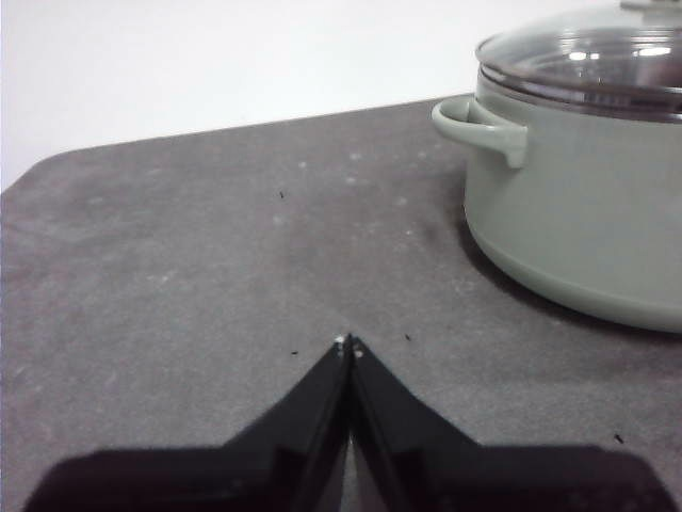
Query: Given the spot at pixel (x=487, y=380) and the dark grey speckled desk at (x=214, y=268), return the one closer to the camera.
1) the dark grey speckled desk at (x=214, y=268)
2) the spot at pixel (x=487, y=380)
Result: 2
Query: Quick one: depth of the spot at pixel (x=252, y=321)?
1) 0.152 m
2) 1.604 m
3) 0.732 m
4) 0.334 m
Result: 4
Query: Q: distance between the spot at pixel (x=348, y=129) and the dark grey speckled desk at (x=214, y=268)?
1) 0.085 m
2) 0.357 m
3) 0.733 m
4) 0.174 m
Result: 2
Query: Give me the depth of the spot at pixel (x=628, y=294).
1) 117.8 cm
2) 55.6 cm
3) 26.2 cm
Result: 3
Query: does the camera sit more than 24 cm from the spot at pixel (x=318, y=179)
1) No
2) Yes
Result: 2
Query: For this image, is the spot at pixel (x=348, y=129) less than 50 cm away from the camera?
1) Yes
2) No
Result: 2
